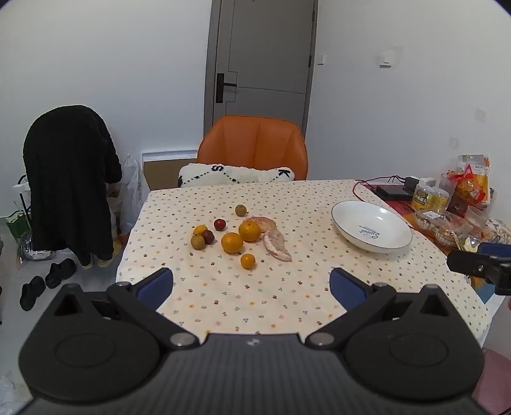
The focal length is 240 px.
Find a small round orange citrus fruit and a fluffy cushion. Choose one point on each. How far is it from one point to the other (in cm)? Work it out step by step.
Small round orange citrus fruit: pixel (247, 260), depth ~ 39.3 cm
Fluffy cushion: pixel (195, 173), depth ~ 93.5 cm
Offset across the image ~ 32.4 cm
Depth offset = 93.5 - 39.3 = 54.2 cm
Straight-line distance = sqrt(offset across the image**2 + depth offset**2) = sqrt(32.4**2 + 54.2**2) = 63.1 cm
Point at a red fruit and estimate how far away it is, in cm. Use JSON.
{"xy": [219, 223], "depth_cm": 48.5}
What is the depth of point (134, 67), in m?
1.32
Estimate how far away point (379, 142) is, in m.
1.20
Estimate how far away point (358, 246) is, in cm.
45.5
